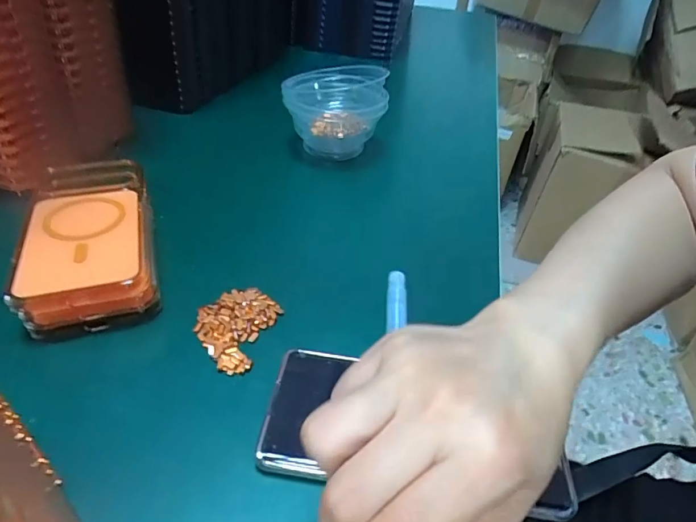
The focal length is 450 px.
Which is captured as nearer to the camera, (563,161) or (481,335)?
(481,335)

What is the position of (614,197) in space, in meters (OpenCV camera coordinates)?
(0.184, -0.044, 0.311)

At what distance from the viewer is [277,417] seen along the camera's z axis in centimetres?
24.7

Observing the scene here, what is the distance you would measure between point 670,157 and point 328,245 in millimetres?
416

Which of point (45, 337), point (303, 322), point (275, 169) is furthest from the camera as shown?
point (303, 322)

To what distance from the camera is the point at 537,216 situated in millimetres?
1616

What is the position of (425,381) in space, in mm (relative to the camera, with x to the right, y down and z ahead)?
(28, 44, 166)

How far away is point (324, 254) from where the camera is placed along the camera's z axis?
649 millimetres

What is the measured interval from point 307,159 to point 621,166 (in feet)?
4.76

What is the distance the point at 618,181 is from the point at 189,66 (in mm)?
1551

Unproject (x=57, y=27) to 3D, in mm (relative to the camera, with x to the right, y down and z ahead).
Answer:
(-244, -197, 380)

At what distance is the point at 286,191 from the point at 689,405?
4.253 ft

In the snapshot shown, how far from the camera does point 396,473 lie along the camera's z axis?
0.498ft

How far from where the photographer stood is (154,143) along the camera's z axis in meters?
0.55

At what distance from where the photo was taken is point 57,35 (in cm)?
38.5

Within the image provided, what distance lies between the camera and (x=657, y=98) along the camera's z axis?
2.17 metres

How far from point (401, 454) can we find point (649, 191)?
261mm

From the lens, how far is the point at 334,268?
0.66 meters

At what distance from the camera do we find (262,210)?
1.906 ft

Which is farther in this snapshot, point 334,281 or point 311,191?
point 334,281

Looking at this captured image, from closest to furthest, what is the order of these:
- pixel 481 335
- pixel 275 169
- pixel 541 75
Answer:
pixel 481 335, pixel 275 169, pixel 541 75

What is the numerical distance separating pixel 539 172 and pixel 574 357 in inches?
76.23
